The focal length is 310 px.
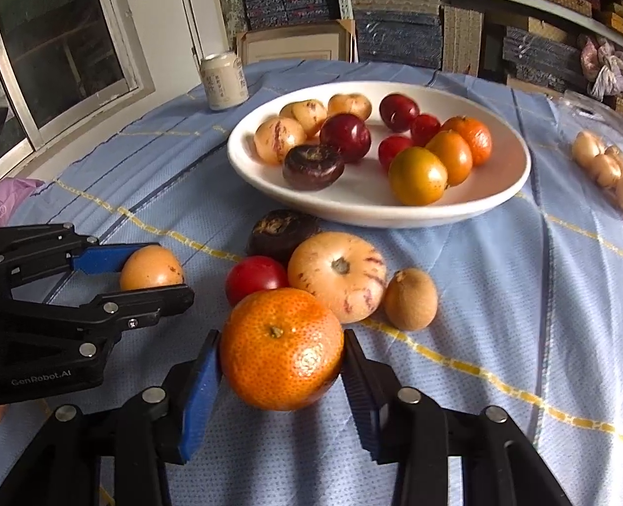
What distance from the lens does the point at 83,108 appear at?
0.949 meters

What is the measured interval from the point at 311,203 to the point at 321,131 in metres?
0.098

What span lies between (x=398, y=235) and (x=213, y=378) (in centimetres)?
13.6

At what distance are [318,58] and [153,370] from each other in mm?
1417

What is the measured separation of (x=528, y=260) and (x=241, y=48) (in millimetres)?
1667

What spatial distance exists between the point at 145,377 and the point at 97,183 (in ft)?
1.015

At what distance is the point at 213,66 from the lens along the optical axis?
1.195 feet

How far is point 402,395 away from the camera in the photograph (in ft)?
0.246

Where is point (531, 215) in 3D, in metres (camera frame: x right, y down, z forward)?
(0.168, -0.030, 0.185)

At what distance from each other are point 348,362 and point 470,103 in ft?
0.974

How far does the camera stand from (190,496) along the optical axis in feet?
0.293

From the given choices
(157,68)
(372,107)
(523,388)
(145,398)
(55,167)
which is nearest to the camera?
(145,398)

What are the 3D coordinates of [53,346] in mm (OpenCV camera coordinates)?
(-93, 34, 77)

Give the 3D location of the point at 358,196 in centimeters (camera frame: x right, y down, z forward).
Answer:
(3.2, -3.8, 20.5)

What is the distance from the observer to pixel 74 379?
0.265ft

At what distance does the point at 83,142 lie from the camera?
916mm

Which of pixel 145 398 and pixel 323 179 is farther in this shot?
pixel 323 179

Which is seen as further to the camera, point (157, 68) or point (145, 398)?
point (157, 68)

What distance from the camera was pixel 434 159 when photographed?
0.556 feet

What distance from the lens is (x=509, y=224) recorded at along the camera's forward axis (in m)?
0.183

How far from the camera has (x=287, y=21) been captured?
1.241 metres

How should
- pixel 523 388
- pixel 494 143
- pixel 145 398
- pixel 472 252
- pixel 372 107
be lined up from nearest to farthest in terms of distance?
pixel 145 398
pixel 523 388
pixel 472 252
pixel 494 143
pixel 372 107
